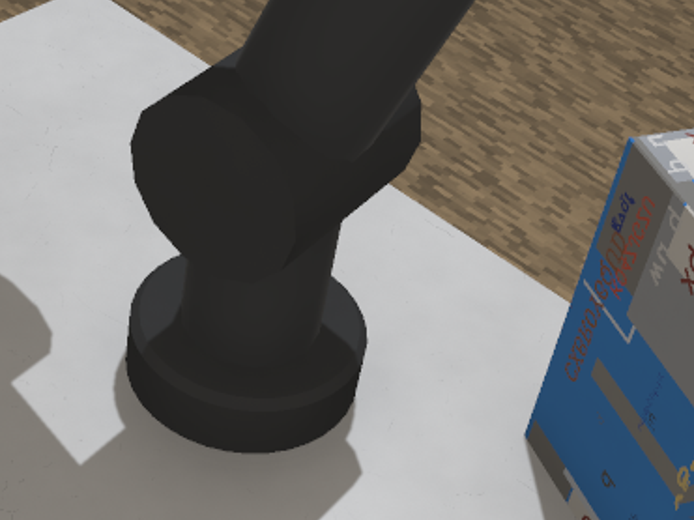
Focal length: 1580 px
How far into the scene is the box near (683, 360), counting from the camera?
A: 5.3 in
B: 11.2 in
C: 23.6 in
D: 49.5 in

C: 23.6 in

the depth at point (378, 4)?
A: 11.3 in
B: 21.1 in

B: 21.1 in

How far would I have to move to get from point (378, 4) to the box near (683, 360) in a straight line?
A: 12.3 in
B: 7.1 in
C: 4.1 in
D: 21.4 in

B: 7.1 in

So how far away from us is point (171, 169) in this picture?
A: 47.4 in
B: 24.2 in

B: 24.2 in

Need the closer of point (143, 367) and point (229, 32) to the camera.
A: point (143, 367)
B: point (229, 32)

A: point (143, 367)

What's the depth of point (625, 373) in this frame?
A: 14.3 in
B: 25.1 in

B: 25.1 in

